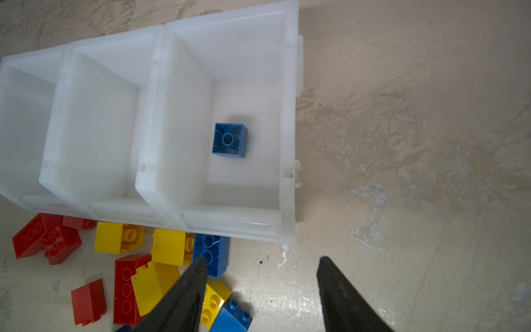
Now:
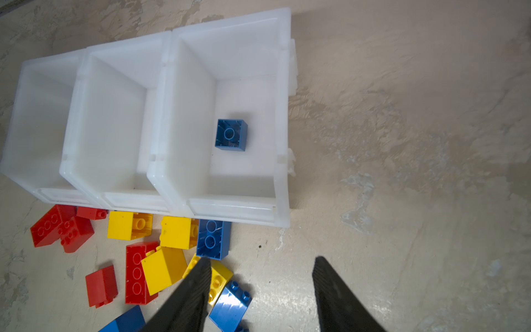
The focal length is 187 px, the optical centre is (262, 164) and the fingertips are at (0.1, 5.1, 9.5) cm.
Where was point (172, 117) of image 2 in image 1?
[164, 122]
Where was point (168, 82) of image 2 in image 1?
[159, 82]
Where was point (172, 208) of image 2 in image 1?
[165, 221]
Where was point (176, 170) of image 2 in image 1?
[168, 180]
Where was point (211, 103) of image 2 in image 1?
[209, 105]
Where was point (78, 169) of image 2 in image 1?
[60, 178]
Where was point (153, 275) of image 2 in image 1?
[143, 293]
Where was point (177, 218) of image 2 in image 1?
[170, 231]
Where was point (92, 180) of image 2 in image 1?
[76, 189]
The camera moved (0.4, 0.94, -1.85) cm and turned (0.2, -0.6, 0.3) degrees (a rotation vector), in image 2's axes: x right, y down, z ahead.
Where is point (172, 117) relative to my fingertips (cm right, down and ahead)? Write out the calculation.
Same point in image 1: (164, 122)
Lens distortion: small
With the camera's turn undone = (164, 122) rotated by (-0.2, 0.6, -0.3) degrees = (166, 123)
Shift in x = 166 - 172 = -6 px, too small to triangulate
Depth ≈ 18.1 cm
Right of the camera ≈ -8.7 cm
Down from the camera ≈ -4.3 cm
From the fingertips = (right, down, depth) - fingertips = (-8.7, -4.3, 18.1) - (0.1, 5.1, 9.5) = (-8.8, -9.4, 8.6) cm
Between the fingers? no
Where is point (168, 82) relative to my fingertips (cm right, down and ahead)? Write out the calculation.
Same point in image 1: (159, 82)
Lens distortion: small
With the camera's turn undone = (159, 82) rotated by (-0.2, 0.6, -0.3) degrees = (161, 84)
Shift in x = 161 - 168 = -7 px, too small to triangulate
Depth ≈ 18.5 cm
Right of the camera ≈ -9.4 cm
Down from the camera ≈ -7.6 cm
From the fingertips = (right, down, depth) - fingertips = (-9.4, -7.6, 18.5) - (0.1, 5.1, 9.5) = (-9.5, -12.7, 9.0) cm
Between the fingers? no
